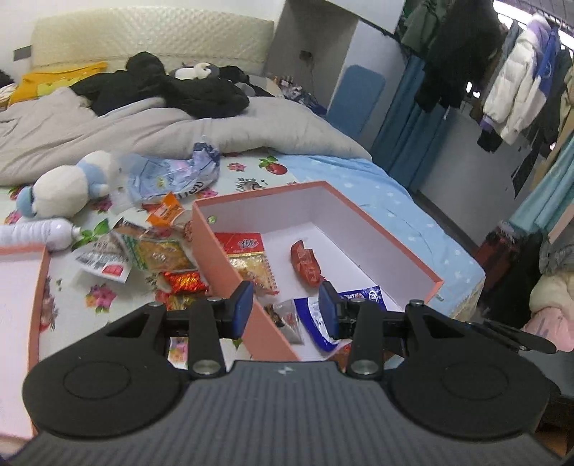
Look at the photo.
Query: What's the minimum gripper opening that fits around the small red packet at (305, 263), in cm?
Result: 4.7
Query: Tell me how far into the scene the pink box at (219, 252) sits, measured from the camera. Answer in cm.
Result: 35.9
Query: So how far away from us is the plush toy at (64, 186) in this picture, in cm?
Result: 37.9
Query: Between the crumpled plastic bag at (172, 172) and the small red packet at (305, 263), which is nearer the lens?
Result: small red packet
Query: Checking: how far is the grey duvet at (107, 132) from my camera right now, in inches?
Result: 22.3
